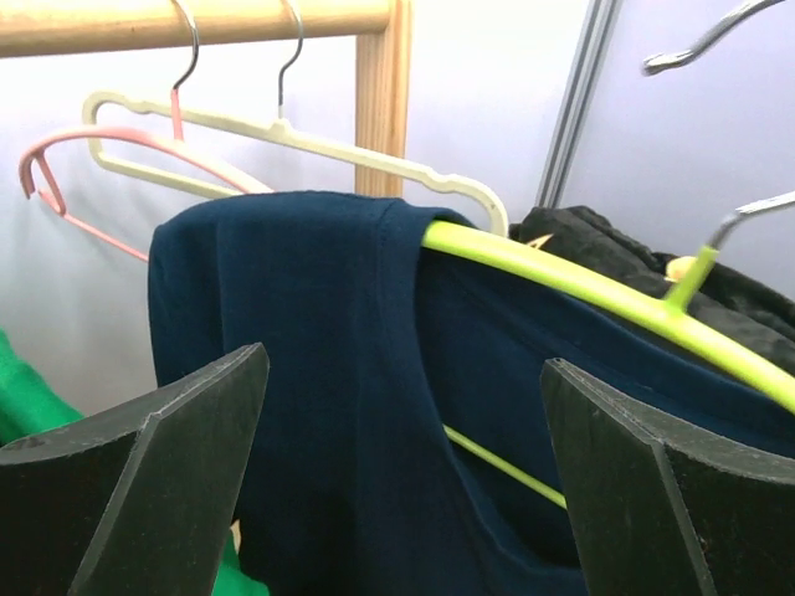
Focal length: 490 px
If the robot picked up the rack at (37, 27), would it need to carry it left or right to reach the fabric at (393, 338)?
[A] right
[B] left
[A] right

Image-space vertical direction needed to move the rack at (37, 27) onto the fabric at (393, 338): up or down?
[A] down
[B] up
[A] down

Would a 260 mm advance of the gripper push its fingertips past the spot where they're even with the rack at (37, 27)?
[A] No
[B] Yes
[B] Yes

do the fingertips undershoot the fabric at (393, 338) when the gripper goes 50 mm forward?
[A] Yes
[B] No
[B] No

